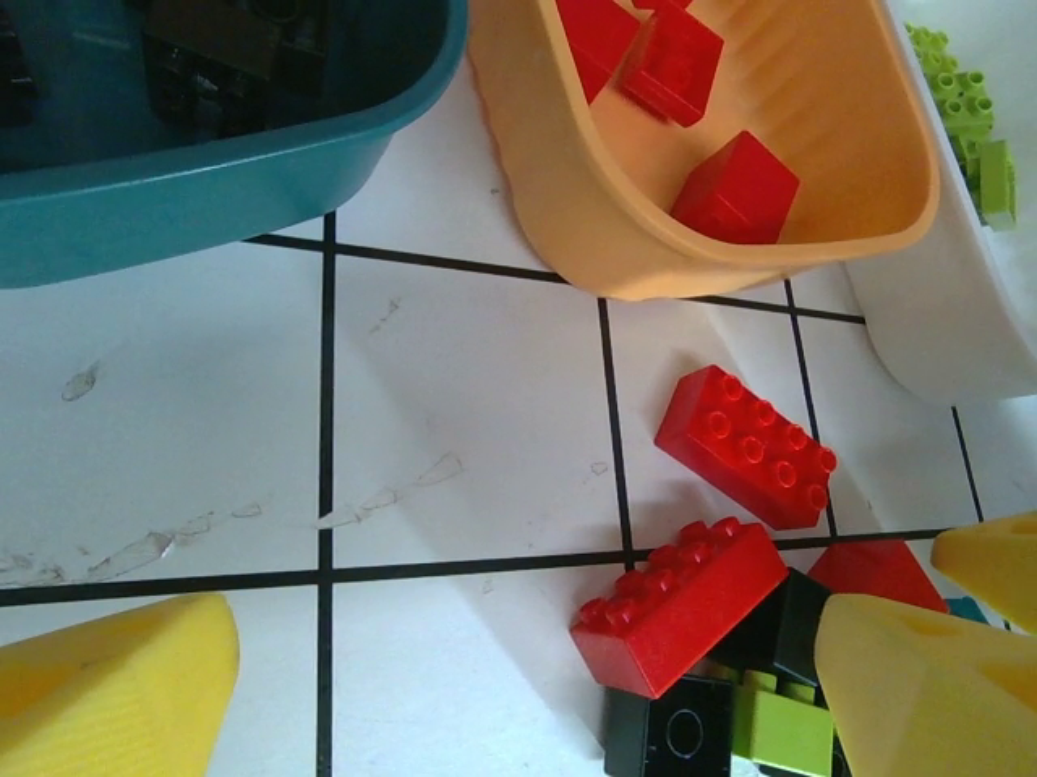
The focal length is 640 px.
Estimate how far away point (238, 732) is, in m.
0.159
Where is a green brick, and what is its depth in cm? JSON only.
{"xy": [783, 732], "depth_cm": 18.7}
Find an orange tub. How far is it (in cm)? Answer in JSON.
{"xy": [812, 76], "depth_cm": 27.3}
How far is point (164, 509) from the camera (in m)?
0.164
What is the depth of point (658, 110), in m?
0.259
